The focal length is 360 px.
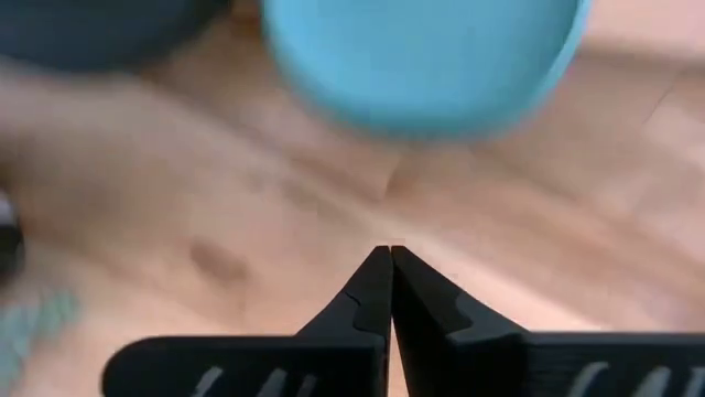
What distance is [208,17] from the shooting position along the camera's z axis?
0.159m

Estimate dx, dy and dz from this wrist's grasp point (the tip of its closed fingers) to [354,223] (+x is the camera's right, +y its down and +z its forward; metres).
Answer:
(-0.013, -0.007, 0.066)

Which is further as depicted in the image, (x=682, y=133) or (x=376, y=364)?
(x=682, y=133)

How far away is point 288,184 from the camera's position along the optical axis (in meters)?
0.172

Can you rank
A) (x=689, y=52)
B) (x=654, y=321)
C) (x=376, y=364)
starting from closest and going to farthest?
1. (x=376, y=364)
2. (x=689, y=52)
3. (x=654, y=321)

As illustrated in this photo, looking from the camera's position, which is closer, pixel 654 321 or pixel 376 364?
pixel 376 364

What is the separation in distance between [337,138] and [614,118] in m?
0.125

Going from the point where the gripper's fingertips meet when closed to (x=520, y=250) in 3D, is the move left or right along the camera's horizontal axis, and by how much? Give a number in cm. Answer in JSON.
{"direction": "right", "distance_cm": 6.8}

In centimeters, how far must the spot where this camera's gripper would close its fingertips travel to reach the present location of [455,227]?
7.4

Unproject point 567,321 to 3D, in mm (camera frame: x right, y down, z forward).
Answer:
(106, 62, 181)

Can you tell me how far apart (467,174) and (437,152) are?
0.018m

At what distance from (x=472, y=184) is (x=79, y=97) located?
19.2 cm

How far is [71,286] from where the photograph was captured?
19.2cm

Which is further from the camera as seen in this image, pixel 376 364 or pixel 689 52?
pixel 689 52

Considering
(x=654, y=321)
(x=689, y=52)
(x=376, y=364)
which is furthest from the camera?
(x=654, y=321)

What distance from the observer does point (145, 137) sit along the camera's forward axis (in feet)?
0.563

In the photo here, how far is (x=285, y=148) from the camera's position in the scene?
0.169m

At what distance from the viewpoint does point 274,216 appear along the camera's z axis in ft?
0.578

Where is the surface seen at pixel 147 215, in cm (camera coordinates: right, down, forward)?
(-10.7, 0.8, 18.0)

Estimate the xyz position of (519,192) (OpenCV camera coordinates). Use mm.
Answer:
(76, -3, 169)

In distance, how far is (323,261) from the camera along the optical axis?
0.180 meters

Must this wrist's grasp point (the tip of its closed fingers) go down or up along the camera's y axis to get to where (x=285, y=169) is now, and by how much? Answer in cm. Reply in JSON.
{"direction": "up", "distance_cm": 3.3}

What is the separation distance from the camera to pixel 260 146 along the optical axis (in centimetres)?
16.9

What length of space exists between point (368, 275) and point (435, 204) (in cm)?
9.7

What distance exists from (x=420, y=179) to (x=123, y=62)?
5.84 inches

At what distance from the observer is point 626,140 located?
16.2cm

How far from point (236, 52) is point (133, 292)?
0.136 m
